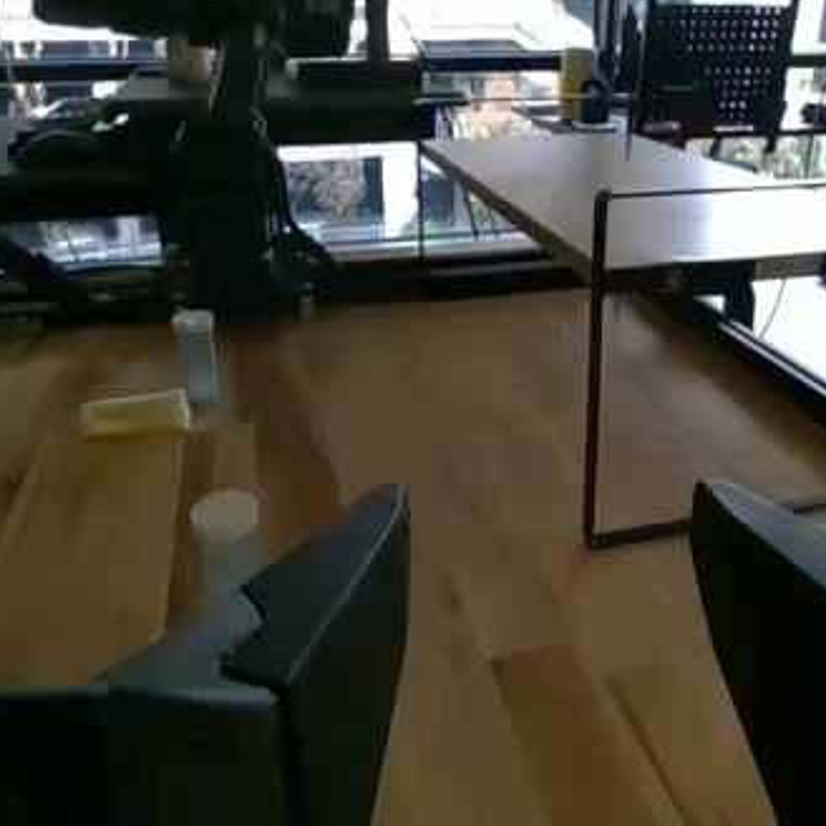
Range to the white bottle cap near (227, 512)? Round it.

34cm

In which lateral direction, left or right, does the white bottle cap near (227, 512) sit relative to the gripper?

Left

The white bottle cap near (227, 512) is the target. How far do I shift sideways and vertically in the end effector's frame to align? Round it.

12cm to the left and 12cm down

